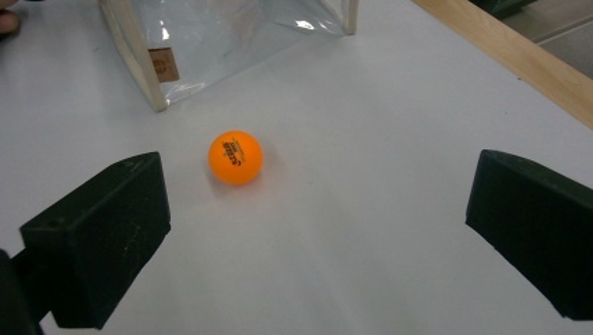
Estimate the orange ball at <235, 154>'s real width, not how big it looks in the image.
37 mm.
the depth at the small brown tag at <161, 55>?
239 mm.
